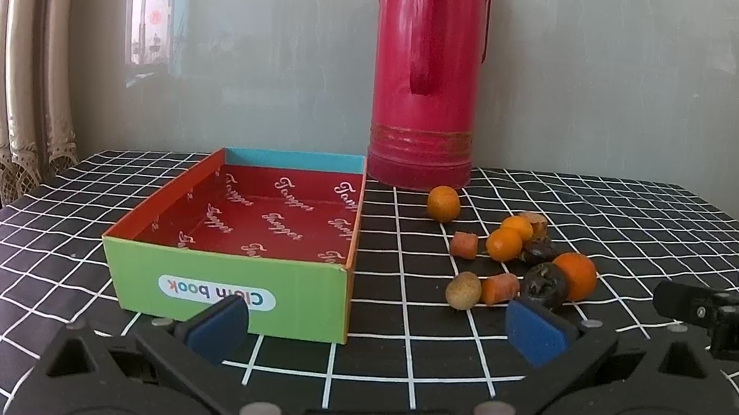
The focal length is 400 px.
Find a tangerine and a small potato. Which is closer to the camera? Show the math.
Tangerine: at (443, 201), depth ~ 40.1 cm
Small potato: at (464, 290), depth ~ 26.7 cm
Compare the depths: 26.7 < 40.1
Answer: small potato
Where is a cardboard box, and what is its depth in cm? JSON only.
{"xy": [262, 225], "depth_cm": 37.3}
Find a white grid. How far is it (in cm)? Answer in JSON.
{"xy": [410, 350], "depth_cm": 23.3}
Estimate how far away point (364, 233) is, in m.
0.384
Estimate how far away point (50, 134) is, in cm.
51.4
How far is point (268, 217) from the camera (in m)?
0.392
